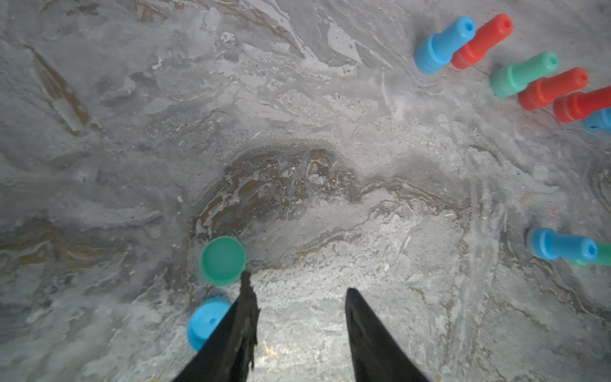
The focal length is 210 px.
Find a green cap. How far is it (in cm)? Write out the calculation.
Position in the image: (221, 260)
Opposite edges: (203, 249), (242, 272)
Span in pixels = √((242 - 203)² + (272 - 249)²) = 45 px
Real span ≈ 2.6 cm
Distance from the camera = focal length × real span / span in pixels = 210 × 2.6 / 45 = 12.1 cm
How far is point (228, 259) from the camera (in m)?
0.129
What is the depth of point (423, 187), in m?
0.177
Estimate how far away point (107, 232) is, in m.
0.120
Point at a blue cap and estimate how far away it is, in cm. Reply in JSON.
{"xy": [206, 322], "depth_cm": 12.2}
